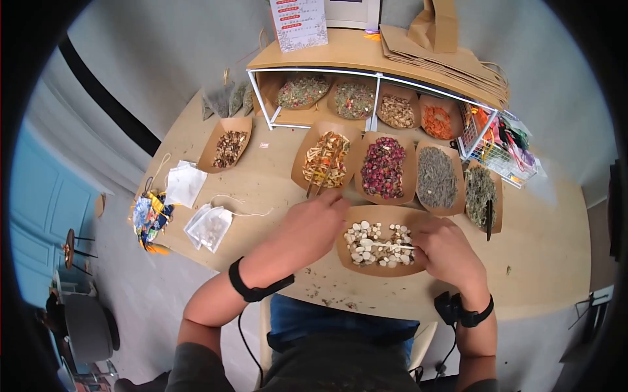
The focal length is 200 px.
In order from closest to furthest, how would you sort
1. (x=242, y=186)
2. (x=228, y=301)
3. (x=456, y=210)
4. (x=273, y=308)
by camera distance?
1. (x=228, y=301)
2. (x=456, y=210)
3. (x=242, y=186)
4. (x=273, y=308)

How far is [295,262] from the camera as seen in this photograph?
9.65 inches

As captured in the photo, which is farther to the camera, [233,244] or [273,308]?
[273,308]

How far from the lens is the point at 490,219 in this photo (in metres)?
0.31

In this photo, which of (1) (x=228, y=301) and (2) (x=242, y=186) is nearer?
(1) (x=228, y=301)

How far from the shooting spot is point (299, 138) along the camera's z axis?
0.46 m

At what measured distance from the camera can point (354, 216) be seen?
36.9 centimetres

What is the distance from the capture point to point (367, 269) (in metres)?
0.34

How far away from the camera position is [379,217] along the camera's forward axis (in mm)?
370

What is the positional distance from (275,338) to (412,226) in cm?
42.6

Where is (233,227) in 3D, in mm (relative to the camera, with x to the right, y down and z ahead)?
(-172, 36, 394)

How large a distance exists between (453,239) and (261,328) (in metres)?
0.56

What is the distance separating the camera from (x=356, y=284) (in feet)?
1.10

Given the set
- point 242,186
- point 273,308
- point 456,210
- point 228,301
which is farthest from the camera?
point 273,308

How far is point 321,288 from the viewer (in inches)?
13.42

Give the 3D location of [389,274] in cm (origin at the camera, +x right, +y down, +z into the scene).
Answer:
(13.0, 11.4, 33.0)

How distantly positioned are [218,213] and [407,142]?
0.45 meters

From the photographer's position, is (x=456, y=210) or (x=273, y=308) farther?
(x=273, y=308)

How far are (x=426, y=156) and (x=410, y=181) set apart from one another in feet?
0.29

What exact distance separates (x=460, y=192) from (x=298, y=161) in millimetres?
357

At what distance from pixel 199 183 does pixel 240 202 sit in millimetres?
140

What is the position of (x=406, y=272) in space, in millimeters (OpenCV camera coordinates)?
(163, 113, 328)

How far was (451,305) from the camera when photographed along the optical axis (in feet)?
0.81
